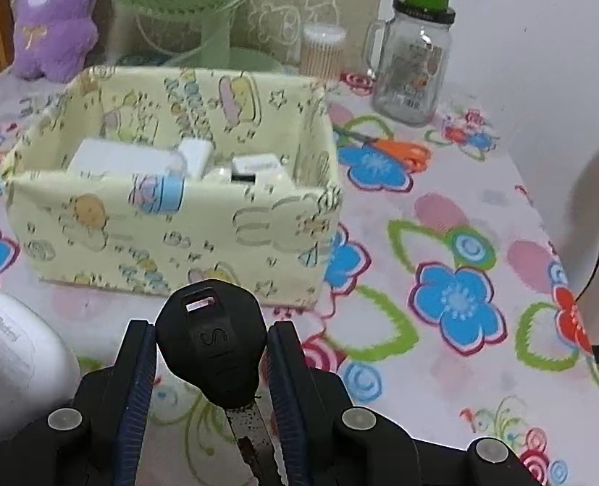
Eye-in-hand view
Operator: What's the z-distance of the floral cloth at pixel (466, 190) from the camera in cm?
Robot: Roughly 42.8 cm.
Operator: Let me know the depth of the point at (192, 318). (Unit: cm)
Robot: 12.2 cm or so.
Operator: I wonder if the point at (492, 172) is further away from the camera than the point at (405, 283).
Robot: Yep
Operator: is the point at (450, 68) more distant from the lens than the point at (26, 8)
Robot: Yep
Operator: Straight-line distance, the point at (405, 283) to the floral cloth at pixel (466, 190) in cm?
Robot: They're about 15.8 cm apart.
